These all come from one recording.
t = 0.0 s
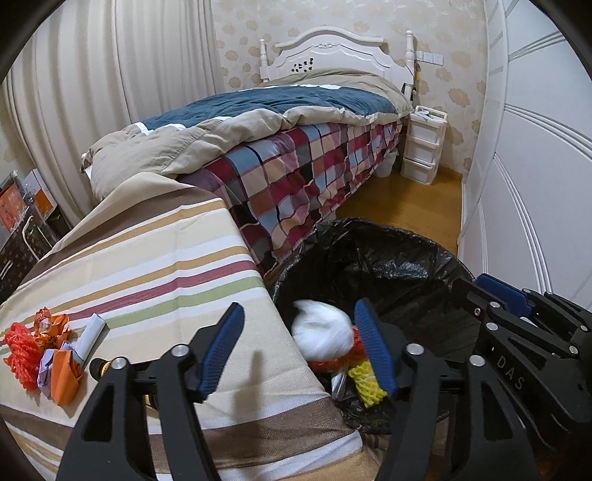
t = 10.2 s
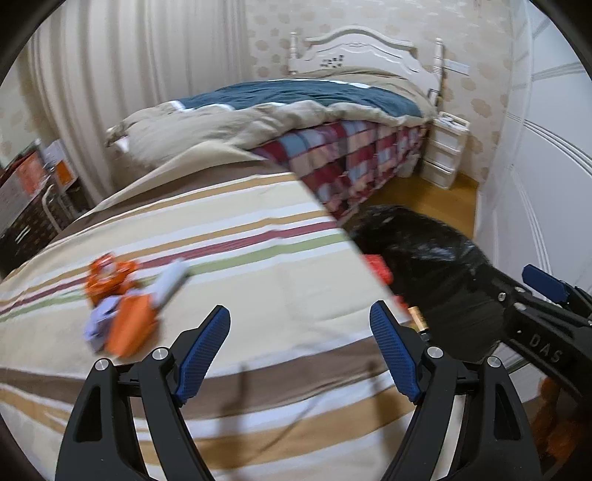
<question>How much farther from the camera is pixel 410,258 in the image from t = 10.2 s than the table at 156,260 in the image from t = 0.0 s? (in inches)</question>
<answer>6.5 inches</answer>
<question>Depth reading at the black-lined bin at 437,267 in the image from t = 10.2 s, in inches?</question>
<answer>about 13.1 inches</answer>
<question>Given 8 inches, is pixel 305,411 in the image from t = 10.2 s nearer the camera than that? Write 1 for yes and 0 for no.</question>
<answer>1</answer>
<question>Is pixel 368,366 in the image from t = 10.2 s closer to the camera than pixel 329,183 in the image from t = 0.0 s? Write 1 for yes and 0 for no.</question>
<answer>1</answer>
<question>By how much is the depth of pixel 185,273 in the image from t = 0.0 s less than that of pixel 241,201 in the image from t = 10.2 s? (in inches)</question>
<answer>3.1 inches</answer>
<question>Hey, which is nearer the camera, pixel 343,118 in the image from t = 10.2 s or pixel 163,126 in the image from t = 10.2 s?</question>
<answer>pixel 163,126 in the image from t = 10.2 s</answer>
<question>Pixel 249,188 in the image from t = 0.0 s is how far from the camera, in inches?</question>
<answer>about 18.8 inches</answer>
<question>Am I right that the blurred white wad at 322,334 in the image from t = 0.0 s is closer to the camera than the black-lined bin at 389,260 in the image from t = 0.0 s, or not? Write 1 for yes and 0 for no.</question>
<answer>1</answer>
